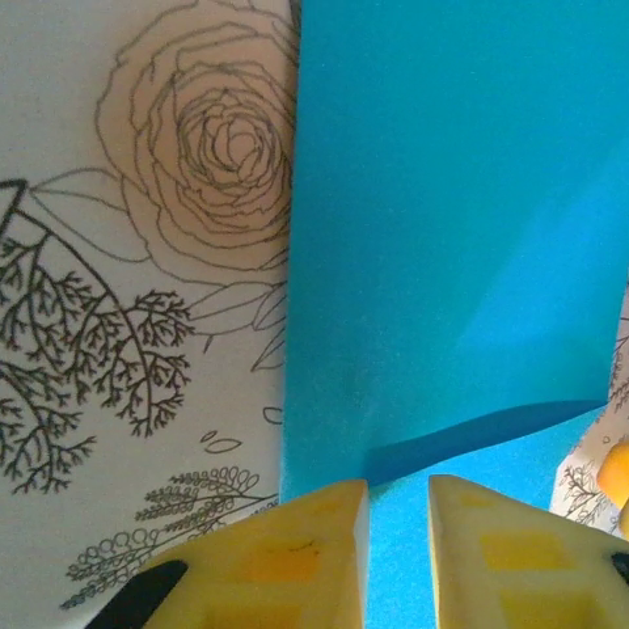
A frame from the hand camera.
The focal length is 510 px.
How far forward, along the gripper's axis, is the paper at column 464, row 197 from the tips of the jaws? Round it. roughly 0.03 m
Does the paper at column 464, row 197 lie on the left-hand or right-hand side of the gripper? right
